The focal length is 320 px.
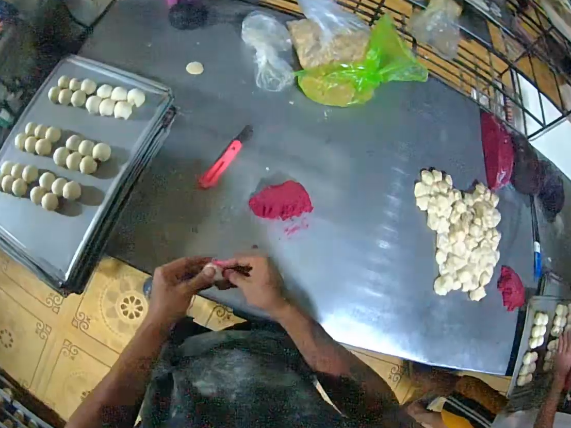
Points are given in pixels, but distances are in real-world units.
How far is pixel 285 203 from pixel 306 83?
0.287m

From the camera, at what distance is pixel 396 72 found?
28.61 inches

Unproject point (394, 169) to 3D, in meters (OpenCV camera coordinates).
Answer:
(0.276, -0.104, 0.758)

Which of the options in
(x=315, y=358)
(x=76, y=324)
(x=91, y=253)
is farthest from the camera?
(x=76, y=324)

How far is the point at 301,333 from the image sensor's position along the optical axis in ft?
1.536

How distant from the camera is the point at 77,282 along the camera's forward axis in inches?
21.31

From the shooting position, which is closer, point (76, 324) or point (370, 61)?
point (370, 61)

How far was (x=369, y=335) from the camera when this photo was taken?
684mm

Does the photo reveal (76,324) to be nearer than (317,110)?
No

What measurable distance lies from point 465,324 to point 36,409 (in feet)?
6.107

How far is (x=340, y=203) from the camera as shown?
0.726 meters

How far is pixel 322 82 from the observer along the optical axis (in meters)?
0.701

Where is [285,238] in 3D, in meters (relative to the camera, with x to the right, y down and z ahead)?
(0.001, 0.053, 0.687)

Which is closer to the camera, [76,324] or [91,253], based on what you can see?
[91,253]

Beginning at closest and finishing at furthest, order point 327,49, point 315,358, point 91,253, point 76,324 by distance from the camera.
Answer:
point 315,358
point 91,253
point 327,49
point 76,324

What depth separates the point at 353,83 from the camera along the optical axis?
2.323 ft

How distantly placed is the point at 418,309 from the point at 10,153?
3.358 feet

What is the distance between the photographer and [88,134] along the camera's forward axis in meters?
0.559

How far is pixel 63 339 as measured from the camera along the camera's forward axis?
1.169 m

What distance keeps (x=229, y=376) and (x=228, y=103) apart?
587mm

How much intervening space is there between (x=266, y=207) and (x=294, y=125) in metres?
0.208

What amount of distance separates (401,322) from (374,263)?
16.4 cm

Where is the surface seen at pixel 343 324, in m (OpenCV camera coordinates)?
(0.138, 0.248, 0.680)
